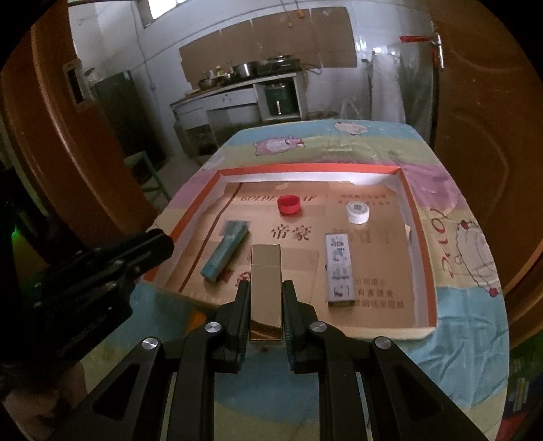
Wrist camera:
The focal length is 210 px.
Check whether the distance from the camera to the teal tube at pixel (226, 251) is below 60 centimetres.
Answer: yep
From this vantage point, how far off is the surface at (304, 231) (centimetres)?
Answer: 24.3 centimetres
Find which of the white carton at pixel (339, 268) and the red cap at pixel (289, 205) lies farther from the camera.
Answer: the red cap
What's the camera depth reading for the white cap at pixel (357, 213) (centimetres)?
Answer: 22.5 centimetres
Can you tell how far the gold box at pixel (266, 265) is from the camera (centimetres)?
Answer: 12.1 centimetres
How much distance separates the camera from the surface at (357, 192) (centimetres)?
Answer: 27.1 centimetres
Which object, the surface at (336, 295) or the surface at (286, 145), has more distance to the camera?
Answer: the surface at (286, 145)
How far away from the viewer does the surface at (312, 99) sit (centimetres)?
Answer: 163.7 centimetres
